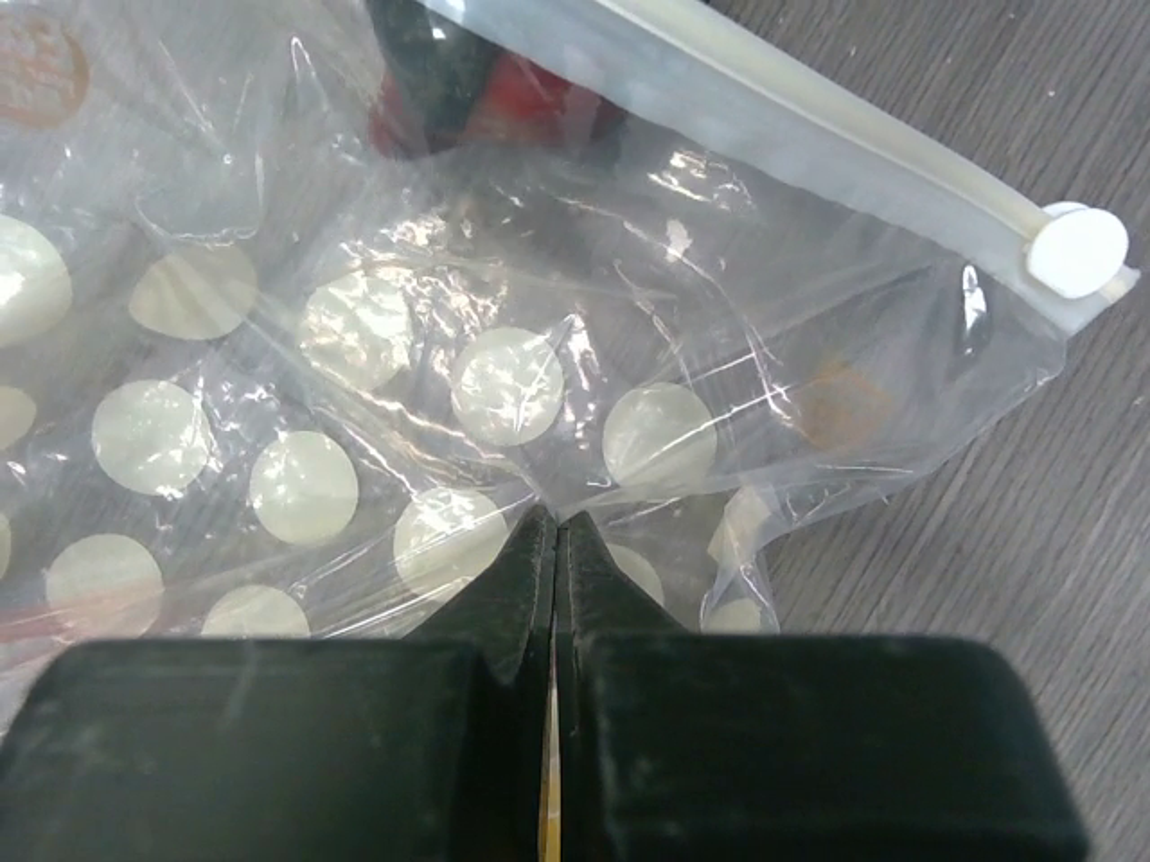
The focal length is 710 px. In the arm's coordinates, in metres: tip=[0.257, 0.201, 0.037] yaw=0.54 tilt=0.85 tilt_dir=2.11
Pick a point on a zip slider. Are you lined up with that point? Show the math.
Zip slider: at (1075, 246)
Spot straight below the gripper: (564, 505)
Error right in the image ≈ 0.089 m
Error up in the image ≈ 0.051 m
Image right, in the arm's axes = (cos(yaw), sin(yaw)) = (cos(0.54), sin(0.54)) = (0.858, 0.514)
Image up, in the arm's axes = (-sin(yaw), cos(yaw)) = (-0.514, 0.858)
Move = error right × image right + error up × image up = 0.089 × (0.858, 0.514) + 0.051 × (-0.514, 0.858) = (0.050, 0.090) m
New position = tip + move = (0.257, 0.201) + (0.050, 0.090) = (0.307, 0.291) m
Length of the move = √(0.050² + 0.090²) = 0.103 m
Lined up (within 0.02 m)? 0.103 ≥ 0.02, so no
